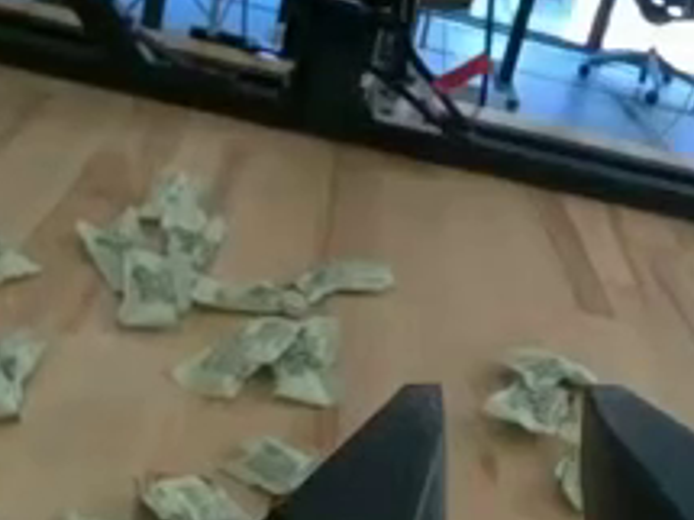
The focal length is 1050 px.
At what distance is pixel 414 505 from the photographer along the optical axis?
7.8 cm

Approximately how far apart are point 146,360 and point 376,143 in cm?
35.7

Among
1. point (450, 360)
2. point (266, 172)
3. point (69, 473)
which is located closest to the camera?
point (69, 473)

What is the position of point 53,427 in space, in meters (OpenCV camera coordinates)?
(-0.103, 0.059, 0.381)

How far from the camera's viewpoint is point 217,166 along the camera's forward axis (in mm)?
650

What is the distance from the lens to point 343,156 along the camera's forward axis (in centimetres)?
72.5

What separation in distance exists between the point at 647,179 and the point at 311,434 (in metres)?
0.46

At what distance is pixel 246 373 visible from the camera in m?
0.43

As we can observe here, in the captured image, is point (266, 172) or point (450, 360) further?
point (266, 172)

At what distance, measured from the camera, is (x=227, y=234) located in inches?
22.12

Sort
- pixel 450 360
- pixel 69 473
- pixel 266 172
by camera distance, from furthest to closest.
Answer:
pixel 266 172 > pixel 450 360 > pixel 69 473

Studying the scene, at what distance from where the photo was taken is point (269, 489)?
370 mm

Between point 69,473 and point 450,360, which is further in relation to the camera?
point 450,360

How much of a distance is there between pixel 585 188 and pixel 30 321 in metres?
0.45

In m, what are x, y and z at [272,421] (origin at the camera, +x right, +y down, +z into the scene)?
(-0.028, 0.062, 0.412)

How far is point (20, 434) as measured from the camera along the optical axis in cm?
37.4

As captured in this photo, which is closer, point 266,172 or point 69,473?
point 69,473

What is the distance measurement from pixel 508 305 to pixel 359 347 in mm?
112

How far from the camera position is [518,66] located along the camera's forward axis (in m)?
4.32

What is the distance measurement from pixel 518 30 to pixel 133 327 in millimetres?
3973

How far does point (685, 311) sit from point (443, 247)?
148 millimetres

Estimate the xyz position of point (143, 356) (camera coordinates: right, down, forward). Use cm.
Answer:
(-8.1, 3.9, 43.7)

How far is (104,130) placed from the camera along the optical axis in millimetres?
666
